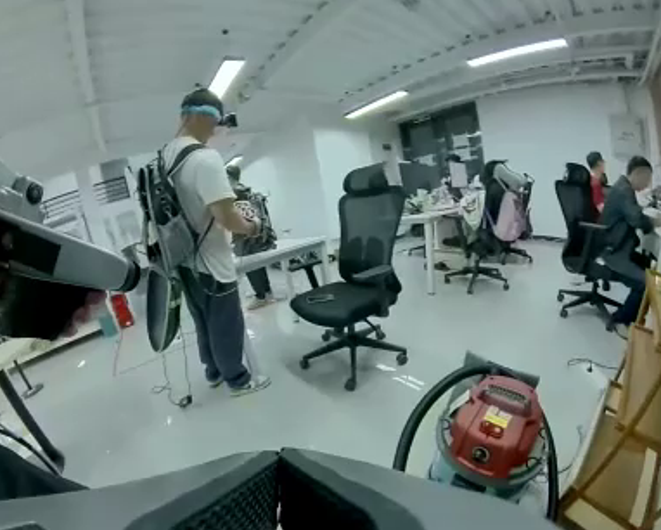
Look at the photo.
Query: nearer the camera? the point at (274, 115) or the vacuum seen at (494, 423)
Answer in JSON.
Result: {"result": "vacuum seen at (494, 423)"}
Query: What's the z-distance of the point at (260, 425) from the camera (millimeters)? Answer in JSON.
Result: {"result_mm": 1140}
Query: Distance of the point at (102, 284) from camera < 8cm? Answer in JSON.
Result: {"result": false}
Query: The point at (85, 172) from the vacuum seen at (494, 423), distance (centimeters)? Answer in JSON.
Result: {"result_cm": 519.5}
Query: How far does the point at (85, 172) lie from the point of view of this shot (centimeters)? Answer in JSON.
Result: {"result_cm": 302.3}
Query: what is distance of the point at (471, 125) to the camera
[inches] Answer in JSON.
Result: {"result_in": 199.0}
